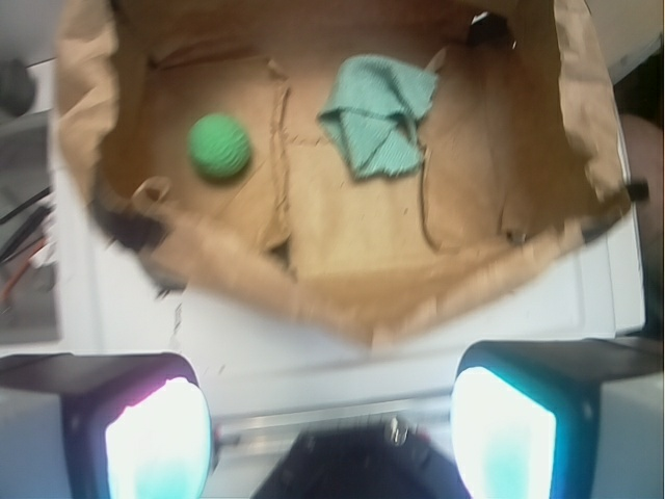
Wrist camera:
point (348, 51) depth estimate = 23cm
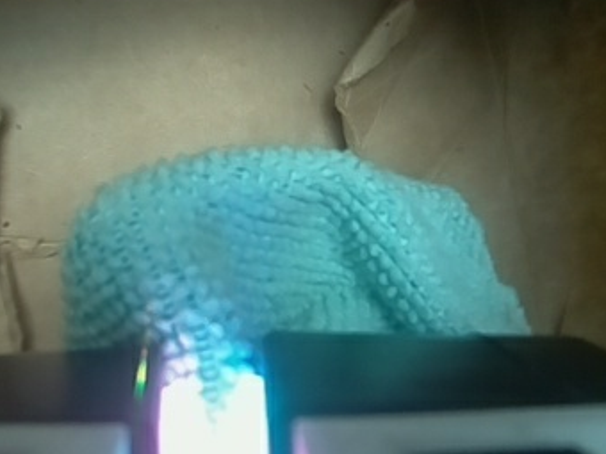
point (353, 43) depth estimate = 15cm
